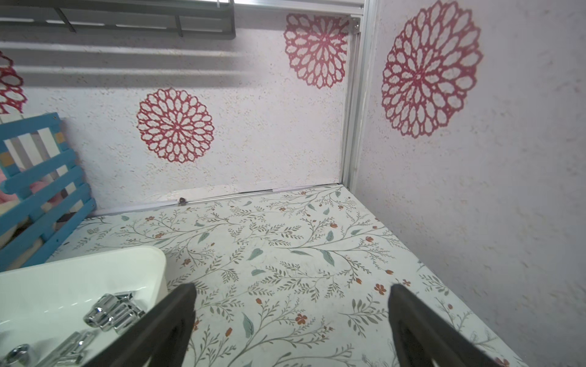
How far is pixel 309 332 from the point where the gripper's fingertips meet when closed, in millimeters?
205

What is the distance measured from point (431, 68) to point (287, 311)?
433 millimetres

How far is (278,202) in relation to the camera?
20.50 inches

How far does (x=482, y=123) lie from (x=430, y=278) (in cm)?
22.6

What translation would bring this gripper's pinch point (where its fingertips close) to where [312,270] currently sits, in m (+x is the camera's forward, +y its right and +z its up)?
(0.242, 0.036, -0.089)

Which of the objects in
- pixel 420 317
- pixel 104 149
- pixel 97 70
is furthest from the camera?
pixel 104 149

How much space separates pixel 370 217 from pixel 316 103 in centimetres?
31.9

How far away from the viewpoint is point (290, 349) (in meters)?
0.240

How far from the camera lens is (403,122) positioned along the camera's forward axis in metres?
0.426

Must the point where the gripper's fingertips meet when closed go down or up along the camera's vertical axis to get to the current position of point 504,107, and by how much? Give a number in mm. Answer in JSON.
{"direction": "up", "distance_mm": 137}

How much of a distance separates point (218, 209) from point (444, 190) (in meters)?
0.467

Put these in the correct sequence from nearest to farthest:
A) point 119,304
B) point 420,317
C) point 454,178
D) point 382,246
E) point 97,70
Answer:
point 420,317
point 119,304
point 454,178
point 382,246
point 97,70

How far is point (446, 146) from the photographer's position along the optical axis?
34.4 centimetres

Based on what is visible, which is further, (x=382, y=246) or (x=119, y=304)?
(x=382, y=246)

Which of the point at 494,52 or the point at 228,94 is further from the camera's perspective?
the point at 228,94

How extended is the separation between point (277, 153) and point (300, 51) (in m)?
0.253

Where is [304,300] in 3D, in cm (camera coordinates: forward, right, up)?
(29.2, 2.1, -16.0)

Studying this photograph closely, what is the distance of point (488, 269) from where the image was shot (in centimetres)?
29.8

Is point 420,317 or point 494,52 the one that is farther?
point 494,52

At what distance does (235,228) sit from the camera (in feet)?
1.415

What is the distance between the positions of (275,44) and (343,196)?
1.290 ft

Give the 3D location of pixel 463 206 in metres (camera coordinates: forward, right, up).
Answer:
(0.325, 0.276, -0.040)

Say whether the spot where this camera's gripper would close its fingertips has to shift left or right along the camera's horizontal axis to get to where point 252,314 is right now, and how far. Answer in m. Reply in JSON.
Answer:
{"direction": "left", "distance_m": 0.051}

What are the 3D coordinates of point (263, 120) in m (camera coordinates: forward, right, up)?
(0.558, -0.071, 0.149)

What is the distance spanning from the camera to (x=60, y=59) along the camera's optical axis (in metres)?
0.410

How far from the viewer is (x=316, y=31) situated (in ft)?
1.669

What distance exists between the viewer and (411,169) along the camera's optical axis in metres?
0.418
